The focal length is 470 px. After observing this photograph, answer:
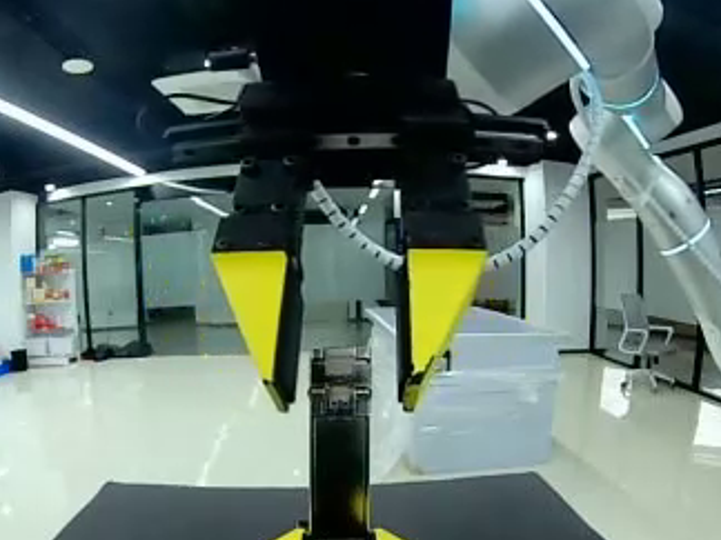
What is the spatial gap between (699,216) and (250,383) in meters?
4.155

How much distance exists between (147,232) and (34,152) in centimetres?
185.8

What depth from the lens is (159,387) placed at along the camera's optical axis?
4.023 m

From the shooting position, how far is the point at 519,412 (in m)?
2.323

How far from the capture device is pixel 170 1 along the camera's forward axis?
238.5cm

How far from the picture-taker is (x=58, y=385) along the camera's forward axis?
4062mm

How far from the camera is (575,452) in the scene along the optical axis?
2.471m

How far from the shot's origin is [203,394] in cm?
382.9

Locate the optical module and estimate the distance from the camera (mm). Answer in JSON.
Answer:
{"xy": [337, 452], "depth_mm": 119}

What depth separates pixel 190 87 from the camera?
316.7 centimetres

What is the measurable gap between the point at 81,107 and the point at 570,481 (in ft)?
15.109

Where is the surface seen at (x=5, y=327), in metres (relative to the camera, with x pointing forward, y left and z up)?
(4.684, 4.495, -0.503)

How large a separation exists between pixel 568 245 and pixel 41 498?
224.03 inches

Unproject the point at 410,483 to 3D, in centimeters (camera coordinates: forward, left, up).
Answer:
(64.5, -7.7, -31.6)

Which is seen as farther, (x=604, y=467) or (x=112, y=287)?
(x=112, y=287)

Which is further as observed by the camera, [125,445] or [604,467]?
[125,445]

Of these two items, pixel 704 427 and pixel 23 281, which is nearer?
pixel 704 427

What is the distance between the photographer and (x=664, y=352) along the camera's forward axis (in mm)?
4452
